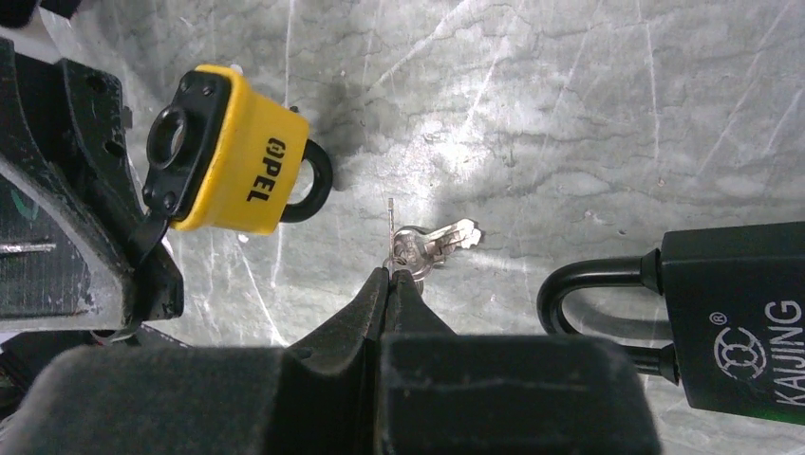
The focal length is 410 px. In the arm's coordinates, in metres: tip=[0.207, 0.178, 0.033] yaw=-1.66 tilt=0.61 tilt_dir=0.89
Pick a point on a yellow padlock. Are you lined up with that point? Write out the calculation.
Yellow padlock: pixel (230, 146)
Where the gripper would land if it went straight down: (423, 246)
Gap right in the picture ≈ -0.038 m
Gap up in the picture ≈ 0.052 m
Picture right, in the arm's axes = (cos(yaw), sin(yaw)) = (cos(-1.66), sin(-1.66)) = (-0.089, -0.996)
Picture up, in the arm's axes = (-sin(yaw), cos(yaw)) = (0.996, -0.089)
Move = gap right × picture right + gap up × picture up = -0.038 × (-0.089, -0.996) + 0.052 × (0.996, -0.089) = (0.055, 0.033) m
Target = tip + move = (0.207, 0.178) + (0.055, 0.033) = (0.262, 0.211) m
Length of the move = √(0.055² + 0.033²) = 0.064 m
Lined up (within 0.02 m)? 0.064 ≥ 0.02, so no
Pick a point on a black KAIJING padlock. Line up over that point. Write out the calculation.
Black KAIJING padlock: pixel (725, 272)
Where the gripper would land if it went straight down: (423, 246)
Gap right in the picture ≈ 0.091 m
Gap up in the picture ≈ 0.033 m, after correcting for the viewing angle (in raw pixels, the point is below the landing spot)
Picture right, in the arm's axes = (cos(yaw), sin(yaw)) = (cos(-1.66), sin(-1.66)) = (-0.089, -0.996)
Picture up, in the arm's axes = (-sin(yaw), cos(yaw)) = (0.996, -0.089)
Move = gap right × picture right + gap up × picture up = 0.091 × (-0.089, -0.996) + 0.033 × (0.996, -0.089) = (0.025, -0.094) m
Target = tip + move = (0.207, 0.178) + (0.025, -0.094) = (0.232, 0.084) m
Length of the move = √(0.025² + (-0.094)²) = 0.097 m
Lined up before the move (within 0.02 m)? 0.097 ≥ 0.02, so no
